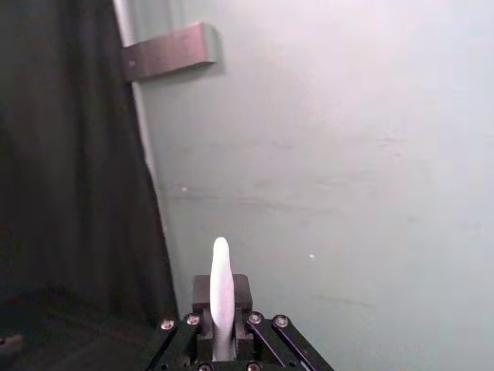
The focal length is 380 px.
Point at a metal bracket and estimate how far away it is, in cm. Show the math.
Location: (169, 52)
Endpoints: (166, 34), (176, 72)
Size in the image = √((176 - 166)² + (72 - 34)²) = 39 px
Physical size ≈ 9.1 cm
Depth = focal length · physical size / size in the image = 380 · 9.1 / 39 = 88.7 cm
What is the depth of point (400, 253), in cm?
69.1
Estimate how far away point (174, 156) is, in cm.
98.9
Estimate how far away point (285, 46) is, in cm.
75.5
